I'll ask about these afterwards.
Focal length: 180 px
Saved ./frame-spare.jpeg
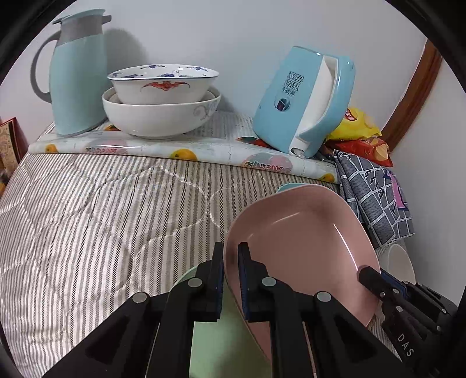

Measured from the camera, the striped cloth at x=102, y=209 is 6.8 inches away.
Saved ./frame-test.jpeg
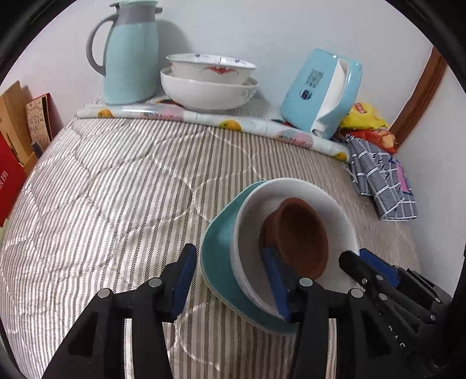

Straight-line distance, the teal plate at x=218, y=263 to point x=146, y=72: 14.5 inches.
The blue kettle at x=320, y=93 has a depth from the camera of 10.7 inches.
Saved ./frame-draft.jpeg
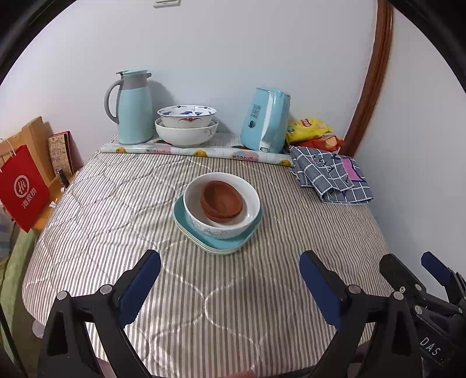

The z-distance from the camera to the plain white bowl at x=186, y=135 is 17.3 inches.
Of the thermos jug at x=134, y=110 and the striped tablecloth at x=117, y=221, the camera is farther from the thermos jug.
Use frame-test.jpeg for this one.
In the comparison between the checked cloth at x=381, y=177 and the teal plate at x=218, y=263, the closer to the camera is the teal plate.
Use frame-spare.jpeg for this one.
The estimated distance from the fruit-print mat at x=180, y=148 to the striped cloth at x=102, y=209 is 5.1 inches.
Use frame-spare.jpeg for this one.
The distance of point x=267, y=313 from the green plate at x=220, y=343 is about 3.9 inches.
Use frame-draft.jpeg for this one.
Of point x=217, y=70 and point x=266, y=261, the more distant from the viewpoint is point x=217, y=70.
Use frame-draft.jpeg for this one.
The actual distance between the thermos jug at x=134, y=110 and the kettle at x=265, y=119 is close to 15.2 inches.
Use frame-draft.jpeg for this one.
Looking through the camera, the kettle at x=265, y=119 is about 18.1 inches away.
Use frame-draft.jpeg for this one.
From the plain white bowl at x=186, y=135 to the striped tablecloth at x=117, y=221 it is 10.9 inches.
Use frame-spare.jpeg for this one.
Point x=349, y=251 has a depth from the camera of 6.0 inches.
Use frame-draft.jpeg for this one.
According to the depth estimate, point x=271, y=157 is 19.5 inches from the camera.
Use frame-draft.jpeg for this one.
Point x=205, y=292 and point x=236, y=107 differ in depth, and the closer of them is point x=205, y=292.
